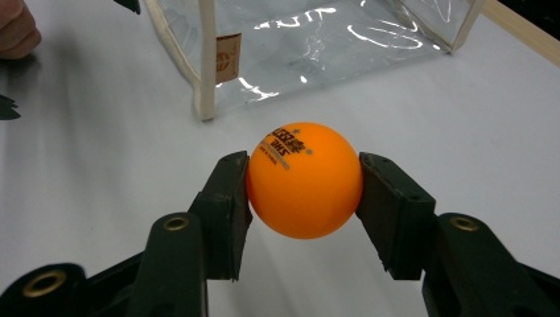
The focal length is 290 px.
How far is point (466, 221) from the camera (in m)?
0.065
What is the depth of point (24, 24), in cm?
19.1
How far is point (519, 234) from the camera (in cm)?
17.8
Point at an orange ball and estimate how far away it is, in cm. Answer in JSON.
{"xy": [304, 169], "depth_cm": 6.9}
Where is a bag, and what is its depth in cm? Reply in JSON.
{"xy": [255, 49], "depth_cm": 25.1}
